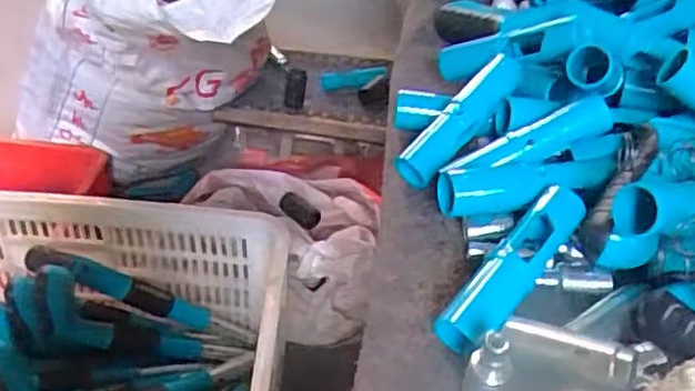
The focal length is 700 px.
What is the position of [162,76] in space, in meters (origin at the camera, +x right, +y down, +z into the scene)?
(-0.288, -0.186, 1.085)

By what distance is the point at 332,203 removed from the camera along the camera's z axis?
3.506ft

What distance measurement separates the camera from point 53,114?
1252 mm

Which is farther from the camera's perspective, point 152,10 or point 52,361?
point 52,361

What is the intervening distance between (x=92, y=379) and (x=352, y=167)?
2.050ft

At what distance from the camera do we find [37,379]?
0.820 m

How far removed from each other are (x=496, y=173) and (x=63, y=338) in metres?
0.624

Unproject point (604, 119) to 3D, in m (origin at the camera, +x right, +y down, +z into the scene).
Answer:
(0.180, -0.053, 0.488)

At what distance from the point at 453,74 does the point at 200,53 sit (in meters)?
0.580

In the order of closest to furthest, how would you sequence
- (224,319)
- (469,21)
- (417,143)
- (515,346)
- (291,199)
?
(515,346)
(417,143)
(469,21)
(224,319)
(291,199)

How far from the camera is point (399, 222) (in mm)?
490

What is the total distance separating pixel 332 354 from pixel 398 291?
537 mm

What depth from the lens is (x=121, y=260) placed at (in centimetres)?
92.6

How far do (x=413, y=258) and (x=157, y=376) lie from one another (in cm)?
53.6

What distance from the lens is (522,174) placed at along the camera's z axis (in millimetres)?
463

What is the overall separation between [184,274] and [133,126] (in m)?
0.363

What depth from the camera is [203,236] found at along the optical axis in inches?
34.81

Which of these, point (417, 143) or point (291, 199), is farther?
point (291, 199)

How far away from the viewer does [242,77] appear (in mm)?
1178

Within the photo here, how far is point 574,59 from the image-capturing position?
0.492 meters

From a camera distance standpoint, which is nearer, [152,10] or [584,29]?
[584,29]

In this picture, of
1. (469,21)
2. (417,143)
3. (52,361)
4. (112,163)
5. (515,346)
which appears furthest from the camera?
(112,163)

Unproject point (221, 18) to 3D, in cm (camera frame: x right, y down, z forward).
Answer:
(-15.8, -22.2, 87.1)
